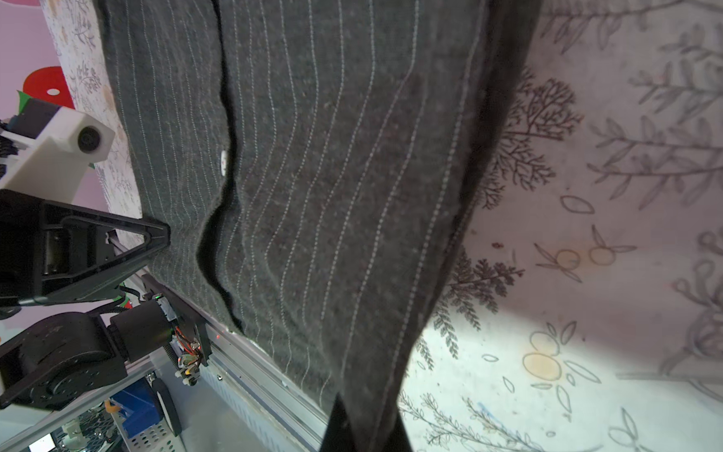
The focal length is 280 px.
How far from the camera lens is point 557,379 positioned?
0.348 ft

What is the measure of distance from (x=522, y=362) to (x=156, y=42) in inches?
10.24

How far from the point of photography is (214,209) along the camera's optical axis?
0.575 feet

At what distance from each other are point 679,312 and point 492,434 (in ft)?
0.301

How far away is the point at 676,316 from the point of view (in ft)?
0.262

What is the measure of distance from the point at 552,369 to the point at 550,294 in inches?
1.17

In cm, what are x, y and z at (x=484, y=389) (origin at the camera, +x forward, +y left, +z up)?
(12.8, -5.6, -7.0)

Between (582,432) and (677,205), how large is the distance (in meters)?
0.086

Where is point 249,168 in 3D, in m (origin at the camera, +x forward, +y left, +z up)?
(0.141, 0.056, 0.027)

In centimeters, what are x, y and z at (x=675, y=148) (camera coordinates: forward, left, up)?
(7.0, -8.2, 1.9)

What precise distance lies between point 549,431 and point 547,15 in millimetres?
142

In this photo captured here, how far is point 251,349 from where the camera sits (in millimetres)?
280

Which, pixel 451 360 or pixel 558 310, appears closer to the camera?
pixel 558 310

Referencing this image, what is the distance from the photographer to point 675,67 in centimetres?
6.6

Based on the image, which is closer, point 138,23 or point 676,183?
point 676,183

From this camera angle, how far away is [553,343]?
103mm

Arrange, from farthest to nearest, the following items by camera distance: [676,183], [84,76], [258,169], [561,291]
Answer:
[84,76] > [258,169] > [561,291] > [676,183]

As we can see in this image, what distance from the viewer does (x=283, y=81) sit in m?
0.110

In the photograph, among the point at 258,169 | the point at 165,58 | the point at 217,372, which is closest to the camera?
the point at 258,169

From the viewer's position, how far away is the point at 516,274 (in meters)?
0.105

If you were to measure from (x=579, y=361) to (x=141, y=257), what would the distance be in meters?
0.244

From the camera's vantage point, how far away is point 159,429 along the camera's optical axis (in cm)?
65.2

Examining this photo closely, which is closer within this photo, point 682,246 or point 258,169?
point 682,246
